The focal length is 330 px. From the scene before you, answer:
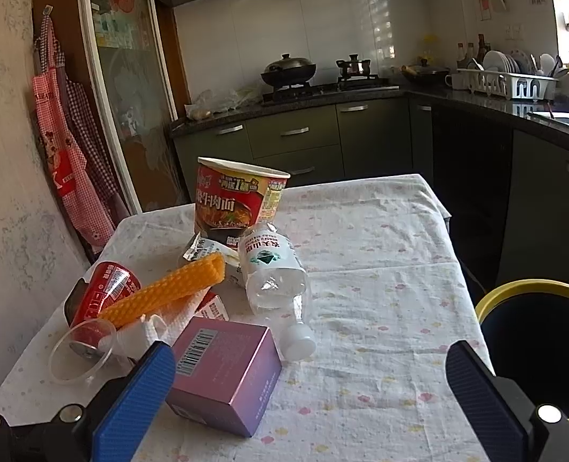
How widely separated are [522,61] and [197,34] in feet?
6.218

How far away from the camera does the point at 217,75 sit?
1.941 m

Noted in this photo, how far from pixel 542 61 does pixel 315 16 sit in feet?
4.567

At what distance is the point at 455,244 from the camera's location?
4.425 feet

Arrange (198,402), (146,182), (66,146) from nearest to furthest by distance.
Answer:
(198,402) < (66,146) < (146,182)

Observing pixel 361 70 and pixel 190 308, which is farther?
pixel 361 70

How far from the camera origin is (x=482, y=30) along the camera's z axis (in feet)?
4.408

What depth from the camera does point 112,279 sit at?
0.333 meters

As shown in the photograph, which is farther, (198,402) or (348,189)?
(348,189)

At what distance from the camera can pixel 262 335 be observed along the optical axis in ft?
0.805

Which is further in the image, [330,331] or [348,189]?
[348,189]

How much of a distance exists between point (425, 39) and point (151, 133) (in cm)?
182.7

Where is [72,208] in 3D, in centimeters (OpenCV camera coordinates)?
(-83.7, -10.3, 109.6)

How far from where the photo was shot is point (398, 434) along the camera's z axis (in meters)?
0.195

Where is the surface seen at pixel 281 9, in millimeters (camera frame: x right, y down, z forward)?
(-47, -1429, 1762)

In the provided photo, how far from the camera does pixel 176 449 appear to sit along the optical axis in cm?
21.4

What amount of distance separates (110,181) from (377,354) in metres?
1.184

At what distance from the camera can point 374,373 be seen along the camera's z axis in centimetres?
25.2

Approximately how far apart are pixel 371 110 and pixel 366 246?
1357mm

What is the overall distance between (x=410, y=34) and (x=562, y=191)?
173.3 centimetres

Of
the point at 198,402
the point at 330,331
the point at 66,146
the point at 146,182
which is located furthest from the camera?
the point at 146,182

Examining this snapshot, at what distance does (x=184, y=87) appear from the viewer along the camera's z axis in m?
1.935

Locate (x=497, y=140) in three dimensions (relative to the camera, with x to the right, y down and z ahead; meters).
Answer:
(0.675, -0.308, 0.867)
